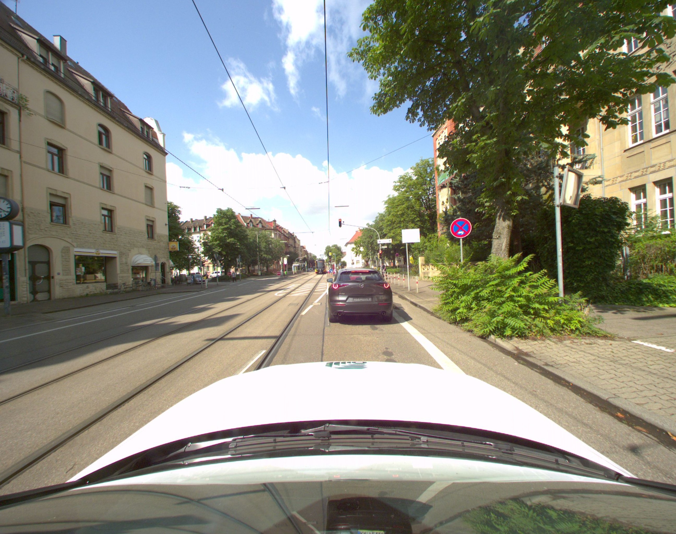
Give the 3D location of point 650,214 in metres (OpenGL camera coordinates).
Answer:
(13.07, 2.14, -10.73)

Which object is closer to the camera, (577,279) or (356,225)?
(577,279)

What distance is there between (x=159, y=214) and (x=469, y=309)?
32.4 meters

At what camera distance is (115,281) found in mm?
21791

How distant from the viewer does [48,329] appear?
8.48 m

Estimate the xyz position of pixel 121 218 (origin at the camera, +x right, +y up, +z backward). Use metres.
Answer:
(-19.77, 4.15, -22.65)

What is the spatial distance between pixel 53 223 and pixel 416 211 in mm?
33997

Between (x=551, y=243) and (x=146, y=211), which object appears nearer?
(x=551, y=243)

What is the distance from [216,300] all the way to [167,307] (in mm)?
2313

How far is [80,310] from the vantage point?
13.6 m

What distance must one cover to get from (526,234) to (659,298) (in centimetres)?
616

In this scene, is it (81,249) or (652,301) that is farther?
(81,249)

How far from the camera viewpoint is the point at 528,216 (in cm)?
1014

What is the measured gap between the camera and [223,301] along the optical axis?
1367 cm

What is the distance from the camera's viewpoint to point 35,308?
44.4 feet

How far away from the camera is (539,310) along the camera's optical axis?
17.0 feet

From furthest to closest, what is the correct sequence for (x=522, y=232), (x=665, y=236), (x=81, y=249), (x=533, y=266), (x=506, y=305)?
(x=81, y=249)
(x=522, y=232)
(x=533, y=266)
(x=665, y=236)
(x=506, y=305)

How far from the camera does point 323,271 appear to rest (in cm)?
5779

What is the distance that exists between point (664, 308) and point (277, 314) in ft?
34.6

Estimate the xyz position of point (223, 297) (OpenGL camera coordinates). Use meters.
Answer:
(-7.39, -1.97, -15.68)

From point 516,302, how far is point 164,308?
46.4 ft

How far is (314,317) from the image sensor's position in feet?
25.2

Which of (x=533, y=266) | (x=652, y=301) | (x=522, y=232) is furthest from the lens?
(x=522, y=232)
